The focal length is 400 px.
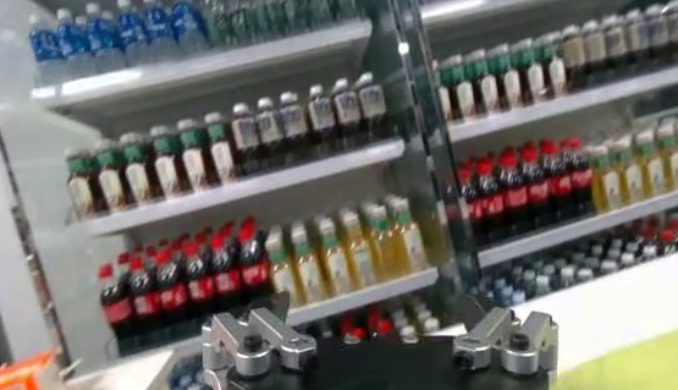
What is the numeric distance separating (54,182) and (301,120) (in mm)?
642

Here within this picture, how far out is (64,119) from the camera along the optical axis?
1.116m

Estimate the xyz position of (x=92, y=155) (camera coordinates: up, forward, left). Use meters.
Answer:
(0.098, 1.019, 0.618)

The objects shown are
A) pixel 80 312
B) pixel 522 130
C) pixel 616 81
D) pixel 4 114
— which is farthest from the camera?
pixel 522 130

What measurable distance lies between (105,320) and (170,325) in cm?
20.4

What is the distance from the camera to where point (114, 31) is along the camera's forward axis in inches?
40.44

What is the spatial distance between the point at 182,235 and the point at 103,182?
0.288 m

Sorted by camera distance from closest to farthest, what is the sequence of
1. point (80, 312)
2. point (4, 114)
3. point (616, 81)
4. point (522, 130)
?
point (4, 114) → point (80, 312) → point (616, 81) → point (522, 130)

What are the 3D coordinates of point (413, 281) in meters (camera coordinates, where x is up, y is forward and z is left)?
(-0.229, 1.059, -0.198)

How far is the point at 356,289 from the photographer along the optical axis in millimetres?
1077

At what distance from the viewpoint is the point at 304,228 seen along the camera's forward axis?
3.767 feet

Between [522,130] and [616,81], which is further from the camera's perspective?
[522,130]

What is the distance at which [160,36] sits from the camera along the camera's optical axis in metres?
1.025

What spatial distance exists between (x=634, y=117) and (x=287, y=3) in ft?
4.365

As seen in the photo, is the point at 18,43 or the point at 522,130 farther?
the point at 522,130

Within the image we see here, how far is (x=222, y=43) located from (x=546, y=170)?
0.958m

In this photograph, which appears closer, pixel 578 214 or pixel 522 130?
pixel 578 214

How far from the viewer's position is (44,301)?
0.901 m

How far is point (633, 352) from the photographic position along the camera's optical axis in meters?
0.382

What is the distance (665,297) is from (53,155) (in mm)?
1296

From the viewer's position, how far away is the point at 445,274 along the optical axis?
1.036 metres

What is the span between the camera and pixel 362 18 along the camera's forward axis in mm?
1078

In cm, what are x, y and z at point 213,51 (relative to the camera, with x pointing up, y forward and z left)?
(36.9, 105.2, 32.5)
